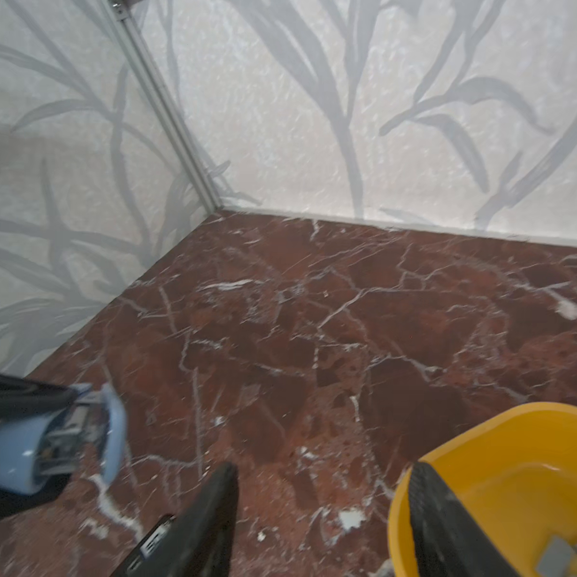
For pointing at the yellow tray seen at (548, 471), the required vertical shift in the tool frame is down.
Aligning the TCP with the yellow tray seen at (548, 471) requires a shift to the right.
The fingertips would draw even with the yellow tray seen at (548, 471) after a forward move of 10.1 centimeters.
